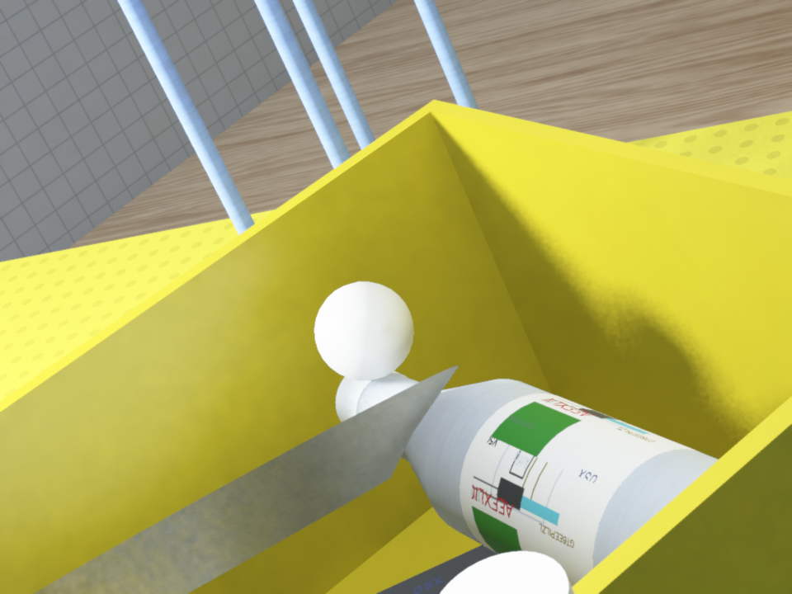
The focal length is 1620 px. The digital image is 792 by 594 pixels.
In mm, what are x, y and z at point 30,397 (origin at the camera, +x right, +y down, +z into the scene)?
(-142, 39, 632)

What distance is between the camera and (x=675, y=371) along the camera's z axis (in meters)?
0.666

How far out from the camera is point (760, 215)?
55.2cm

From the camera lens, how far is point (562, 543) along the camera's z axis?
516mm

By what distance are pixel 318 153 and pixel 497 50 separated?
1.400 ft

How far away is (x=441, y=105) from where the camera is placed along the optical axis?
704 millimetres

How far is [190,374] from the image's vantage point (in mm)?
668

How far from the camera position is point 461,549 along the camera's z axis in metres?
0.720

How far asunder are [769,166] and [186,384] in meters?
0.391

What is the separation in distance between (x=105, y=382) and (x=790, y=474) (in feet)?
1.001

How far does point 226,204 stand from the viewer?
0.838 m

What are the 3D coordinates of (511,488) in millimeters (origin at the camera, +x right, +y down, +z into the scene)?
(38, 64, 540)

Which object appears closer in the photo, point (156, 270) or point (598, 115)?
point (156, 270)

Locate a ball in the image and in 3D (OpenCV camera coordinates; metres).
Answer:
(364,331), at (-0.012, 0.013, 0.632)

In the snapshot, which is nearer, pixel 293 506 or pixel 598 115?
pixel 293 506

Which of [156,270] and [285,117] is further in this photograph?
[285,117]

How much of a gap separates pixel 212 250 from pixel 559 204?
0.477m

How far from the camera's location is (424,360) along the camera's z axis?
0.732 metres
